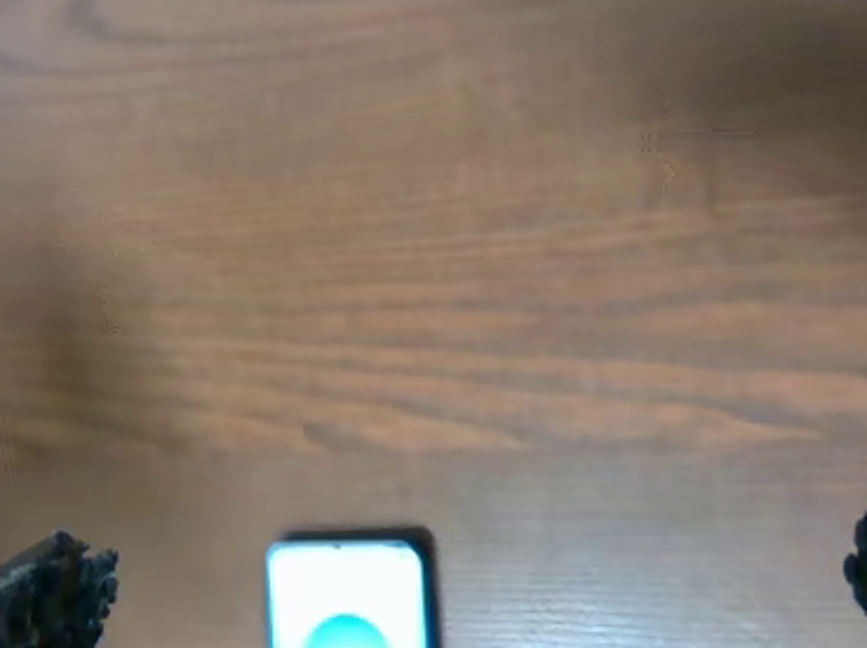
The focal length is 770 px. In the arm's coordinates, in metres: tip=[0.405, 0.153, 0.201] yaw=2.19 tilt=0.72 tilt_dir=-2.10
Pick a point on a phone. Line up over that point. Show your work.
Phone: at (351, 599)
Spot straight below the gripper: (633, 510)
Gap right in the picture ≈ -0.115 m
Gap up in the picture ≈ -0.039 m
Picture right, in the arm's axes = (cos(yaw), sin(yaw)) = (cos(2.19), sin(2.19)) = (-0.580, 0.814)
Picture up, in the arm's axes = (-sin(yaw), cos(yaw)) = (-0.814, -0.580)
Move = gap right * picture right + gap up * picture up = -0.115 * (-0.580, 0.814) + (-0.039) * (-0.814, -0.580) = (0.098, -0.071) m
New position = tip + move = (0.405, 0.153) + (0.098, -0.071) = (0.503, 0.082) m
Distance to move = sqrt(0.098^2 + (-0.071)^2) = 0.121 m
Already lined up (within 0.02 m)? 0.121 >= 0.02, so no
